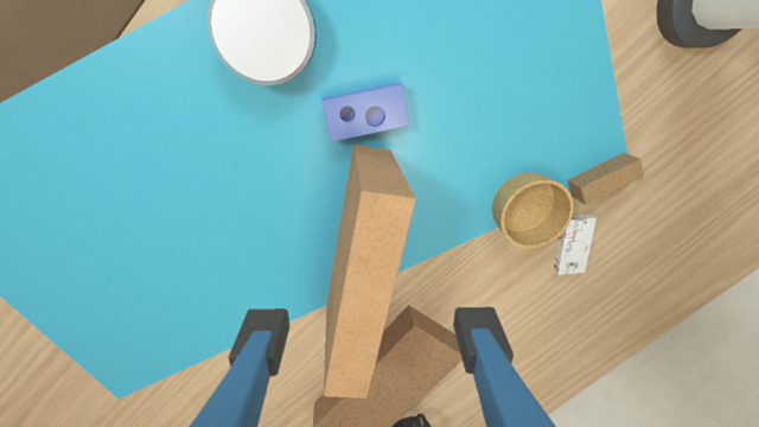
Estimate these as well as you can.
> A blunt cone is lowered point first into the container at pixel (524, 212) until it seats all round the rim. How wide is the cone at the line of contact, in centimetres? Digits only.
7.3
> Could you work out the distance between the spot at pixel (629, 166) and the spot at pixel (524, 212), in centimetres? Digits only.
11.4
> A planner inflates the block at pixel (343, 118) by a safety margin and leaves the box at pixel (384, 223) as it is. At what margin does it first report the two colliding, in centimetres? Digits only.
1.2
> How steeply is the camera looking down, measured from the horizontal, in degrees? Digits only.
65
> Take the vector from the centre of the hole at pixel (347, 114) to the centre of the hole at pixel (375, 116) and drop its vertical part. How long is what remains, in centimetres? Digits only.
2.6
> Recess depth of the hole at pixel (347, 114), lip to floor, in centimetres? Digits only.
1.5
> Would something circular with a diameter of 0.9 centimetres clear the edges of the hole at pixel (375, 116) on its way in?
Yes.
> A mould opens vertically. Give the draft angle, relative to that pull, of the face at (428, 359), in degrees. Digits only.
90
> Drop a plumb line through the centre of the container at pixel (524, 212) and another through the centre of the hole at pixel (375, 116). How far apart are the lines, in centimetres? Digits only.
20.4
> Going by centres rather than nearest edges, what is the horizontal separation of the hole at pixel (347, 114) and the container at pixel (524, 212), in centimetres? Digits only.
22.7
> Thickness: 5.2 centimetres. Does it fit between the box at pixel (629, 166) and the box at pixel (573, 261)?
No.
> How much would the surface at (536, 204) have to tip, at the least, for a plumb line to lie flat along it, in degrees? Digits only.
90
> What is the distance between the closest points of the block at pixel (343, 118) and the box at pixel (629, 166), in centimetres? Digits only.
19.9
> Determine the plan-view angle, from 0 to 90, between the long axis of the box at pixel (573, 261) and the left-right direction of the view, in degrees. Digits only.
88
